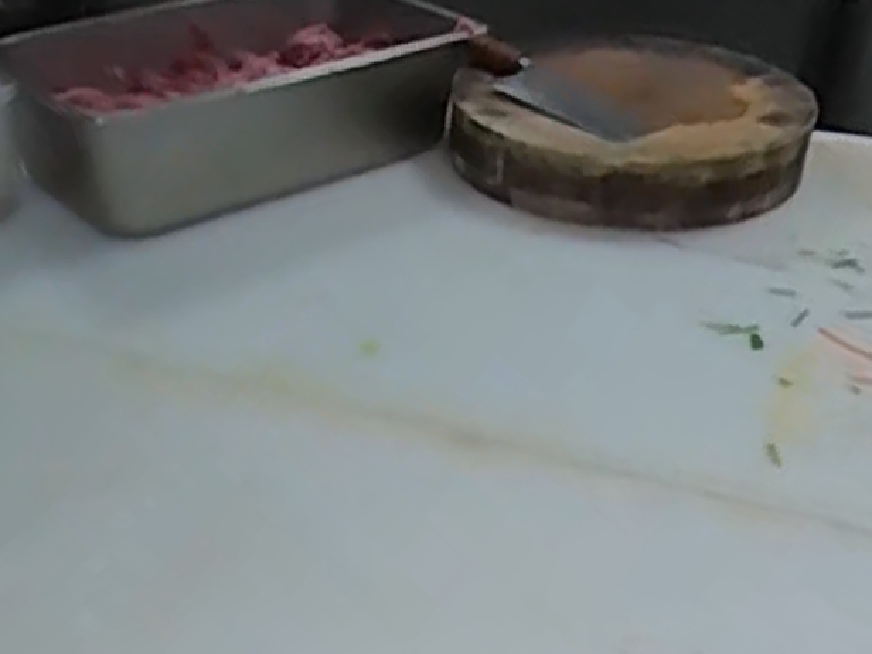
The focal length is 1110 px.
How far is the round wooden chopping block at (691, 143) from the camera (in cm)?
127.8
